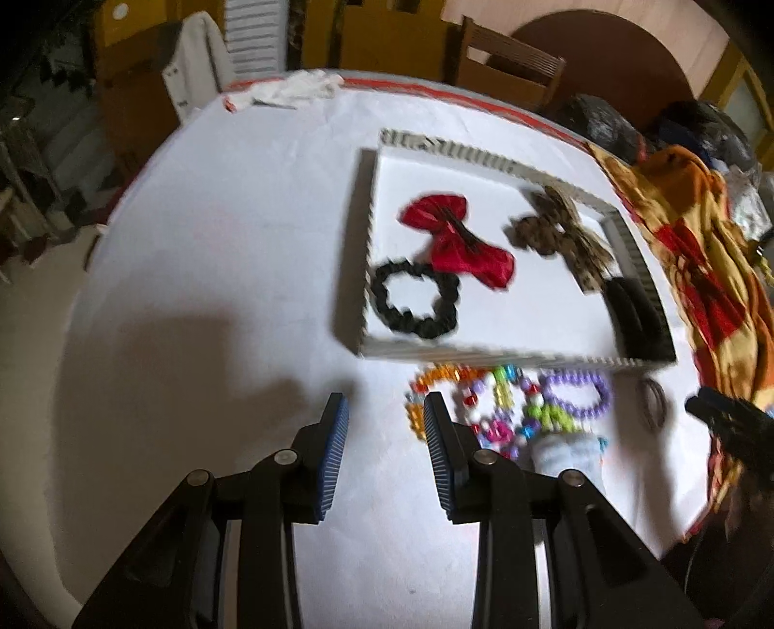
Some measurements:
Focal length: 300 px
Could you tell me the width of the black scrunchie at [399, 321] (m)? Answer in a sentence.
The black scrunchie at [399, 321] has a width of 0.060 metres.
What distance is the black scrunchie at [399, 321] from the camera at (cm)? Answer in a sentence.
In camera coordinates, the black scrunchie at [399, 321] has a depth of 19.3 centimetres.
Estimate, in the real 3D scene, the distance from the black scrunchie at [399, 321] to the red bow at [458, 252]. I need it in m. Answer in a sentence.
The distance of the black scrunchie at [399, 321] from the red bow at [458, 252] is about 0.071 metres.
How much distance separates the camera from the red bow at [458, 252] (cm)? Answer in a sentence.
The red bow at [458, 252] has a depth from the camera of 21.2 centimetres.
